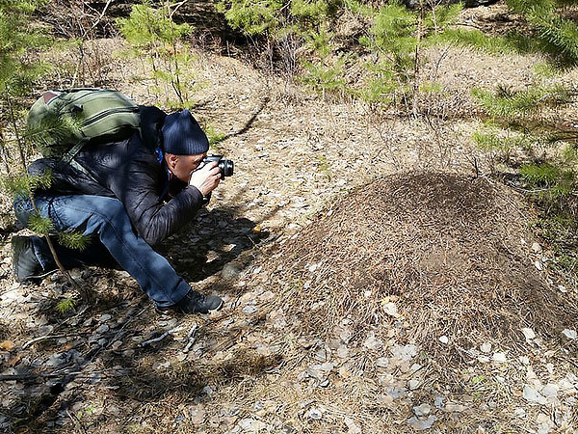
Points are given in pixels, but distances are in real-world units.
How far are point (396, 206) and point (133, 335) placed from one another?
216 cm

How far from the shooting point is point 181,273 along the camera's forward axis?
392 centimetres

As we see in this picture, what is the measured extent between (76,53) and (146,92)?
7.28ft

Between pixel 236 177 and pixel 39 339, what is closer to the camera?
pixel 39 339

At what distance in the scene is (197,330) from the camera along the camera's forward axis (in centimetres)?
328

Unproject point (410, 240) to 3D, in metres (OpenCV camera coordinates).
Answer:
(0.88, 0.17, 3.62)

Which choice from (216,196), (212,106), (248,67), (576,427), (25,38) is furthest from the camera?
(248,67)

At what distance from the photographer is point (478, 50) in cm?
357

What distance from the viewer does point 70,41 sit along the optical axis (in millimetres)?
6207

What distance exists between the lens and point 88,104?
3245mm

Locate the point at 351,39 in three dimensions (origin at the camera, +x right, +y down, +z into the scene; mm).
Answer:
(1548, -4432, 12519)

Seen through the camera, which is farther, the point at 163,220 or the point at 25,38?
the point at 25,38

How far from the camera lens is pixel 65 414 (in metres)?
2.61

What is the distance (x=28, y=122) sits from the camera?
3099 millimetres

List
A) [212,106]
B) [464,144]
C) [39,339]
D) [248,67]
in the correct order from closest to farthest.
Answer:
[39,339], [464,144], [212,106], [248,67]

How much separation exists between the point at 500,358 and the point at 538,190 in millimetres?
1387

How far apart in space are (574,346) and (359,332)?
1.29 m

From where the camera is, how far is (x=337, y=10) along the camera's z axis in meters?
10.3

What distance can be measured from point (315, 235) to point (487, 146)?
1676 mm

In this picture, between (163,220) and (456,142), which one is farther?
(456,142)

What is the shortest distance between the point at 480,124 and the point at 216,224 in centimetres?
463

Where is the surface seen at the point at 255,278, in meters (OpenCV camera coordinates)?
(-0.25, 0.47, 3.81)

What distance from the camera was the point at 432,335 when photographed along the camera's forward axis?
3.06m
